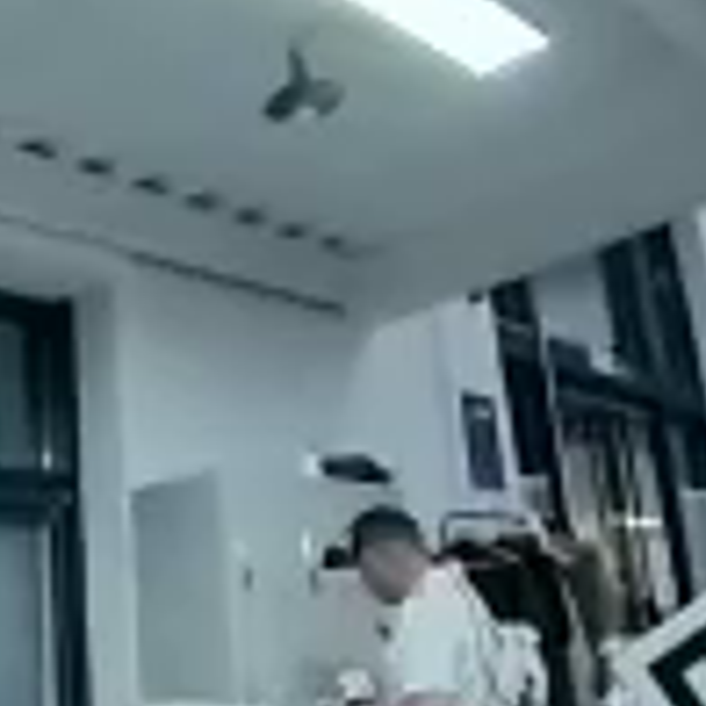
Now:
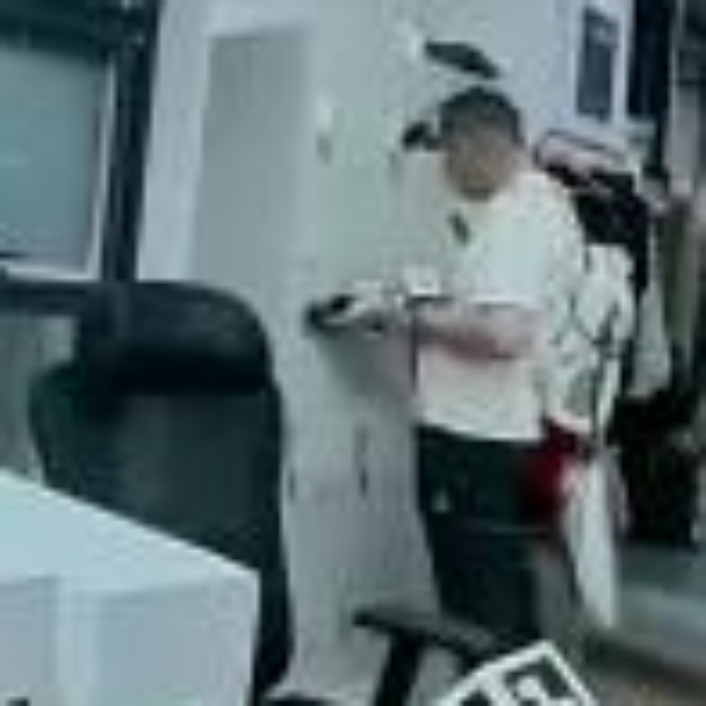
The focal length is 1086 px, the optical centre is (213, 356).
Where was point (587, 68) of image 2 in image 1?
[474, 446]
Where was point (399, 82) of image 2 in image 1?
[305, 503]
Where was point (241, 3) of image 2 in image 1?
[152, 456]
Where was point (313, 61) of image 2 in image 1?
[224, 500]
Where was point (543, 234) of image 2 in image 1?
[452, 624]
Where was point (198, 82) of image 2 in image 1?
[124, 536]
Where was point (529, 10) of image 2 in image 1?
[410, 408]
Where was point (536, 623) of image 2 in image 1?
out of view
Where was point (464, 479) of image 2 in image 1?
out of view
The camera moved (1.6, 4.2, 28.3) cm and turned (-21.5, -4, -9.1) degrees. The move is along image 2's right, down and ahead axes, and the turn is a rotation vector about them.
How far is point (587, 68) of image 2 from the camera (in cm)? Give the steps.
Same point in image 1: (474, 446)
Lens distortion: too large to triangulate
Estimated depth ≈ 436.8 cm
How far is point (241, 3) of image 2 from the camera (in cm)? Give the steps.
Same point in image 1: (152, 456)
Lens distortion: too large to triangulate
Estimated depth ≈ 315.8 cm
